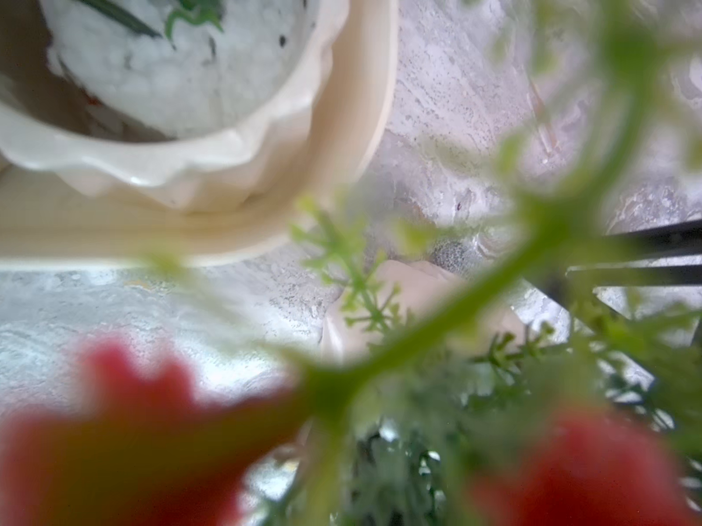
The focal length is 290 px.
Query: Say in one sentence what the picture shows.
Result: It shows a close-up of out-of-focus green stems and red shapes in front of a cream scalloped pot on a shiny greyish surface.
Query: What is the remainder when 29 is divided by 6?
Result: 5
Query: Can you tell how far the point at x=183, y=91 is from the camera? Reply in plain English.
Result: About 7.0 centimetres.
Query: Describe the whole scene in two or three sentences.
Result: Blurry green stems and red shapes, which look like flowers or artificial plants, fill the foreground. Behind them, a cream pot with a scalloped rim and white pebble-like filling sits in a cream tray or saucer at the upper left. The surface beneath is shiny, greyish and textured.
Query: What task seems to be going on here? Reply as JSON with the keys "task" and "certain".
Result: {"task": "possibly handling or arranging plants near a pot", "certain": false}
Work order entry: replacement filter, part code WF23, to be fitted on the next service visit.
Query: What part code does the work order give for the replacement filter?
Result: WF23
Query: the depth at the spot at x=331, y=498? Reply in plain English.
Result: Approximately 7.0 centimetres.
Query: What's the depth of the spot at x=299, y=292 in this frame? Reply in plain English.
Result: I'd say 15.3 centimetres.
